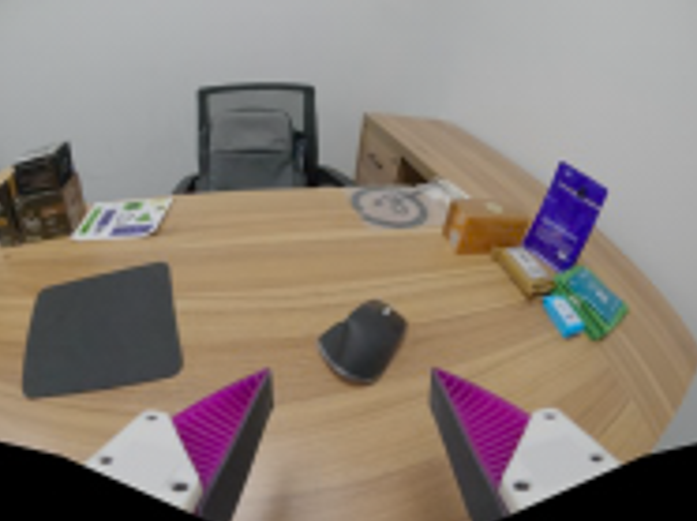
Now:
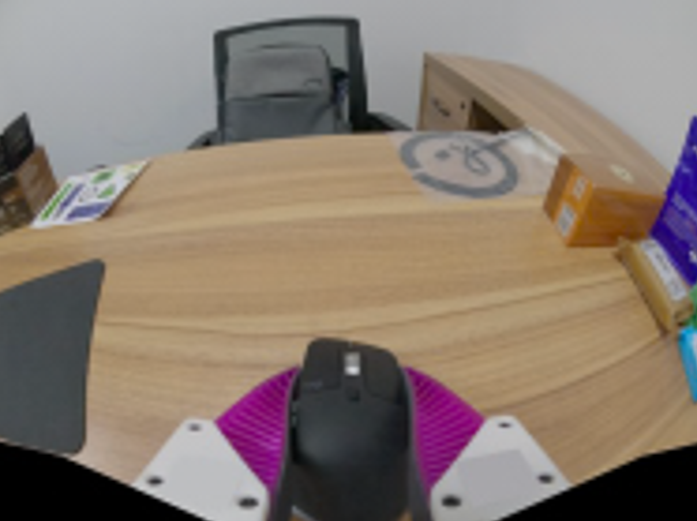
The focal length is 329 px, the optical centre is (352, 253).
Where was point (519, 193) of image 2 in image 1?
[427, 224]
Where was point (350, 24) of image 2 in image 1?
[307, 91]
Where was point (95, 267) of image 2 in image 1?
[161, 267]
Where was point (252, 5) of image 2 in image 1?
[220, 59]
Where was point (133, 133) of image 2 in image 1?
[102, 168]
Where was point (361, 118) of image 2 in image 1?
[313, 170]
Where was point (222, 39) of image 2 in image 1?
[204, 96]
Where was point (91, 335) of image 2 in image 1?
[173, 305]
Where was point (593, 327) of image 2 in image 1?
[471, 293]
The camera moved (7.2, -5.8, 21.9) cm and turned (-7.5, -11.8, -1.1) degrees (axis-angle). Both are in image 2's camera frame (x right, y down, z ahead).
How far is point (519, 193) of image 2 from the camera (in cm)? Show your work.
Match in image 1: (427, 224)
Lens distortion: too large to triangulate
Depth by eye ≈ 35.3 cm
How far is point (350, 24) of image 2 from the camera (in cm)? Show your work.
Match in image 1: (307, 91)
Lens distortion: too large to triangulate
Depth by eye ≈ 77.4 cm
